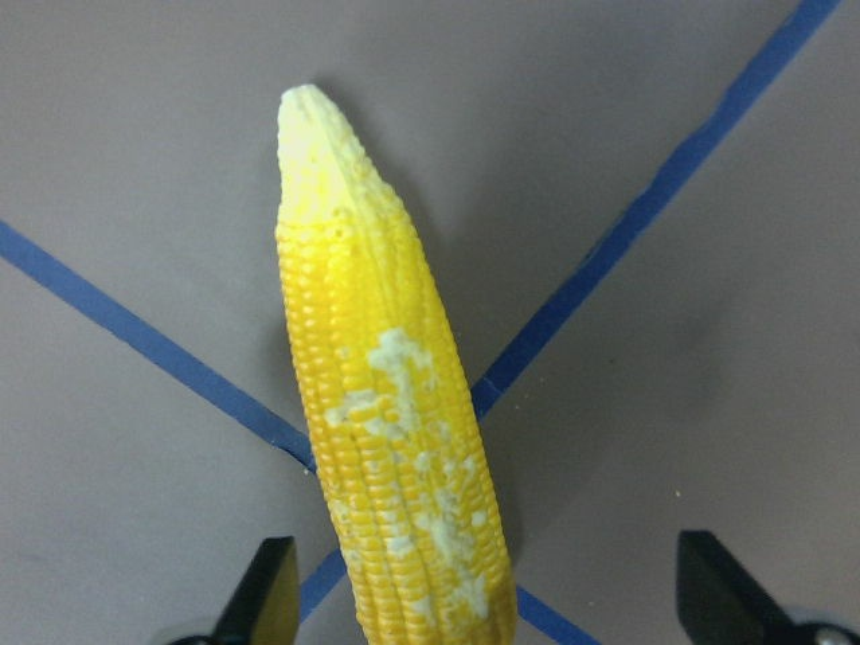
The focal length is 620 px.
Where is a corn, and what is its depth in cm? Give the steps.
Location: (391, 430)
Edges: (300, 391), (457, 352)
Apparent size = sqrt((457 - 300)^2 + (391 - 352)^2) = 162 px
Real size: about 4.2 cm
Distance = focal length * real size / apparent size = 620 * 4.2 / 162 = 16.1 cm
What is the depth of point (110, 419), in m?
0.191
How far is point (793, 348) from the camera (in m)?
0.190
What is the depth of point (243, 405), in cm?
19.1
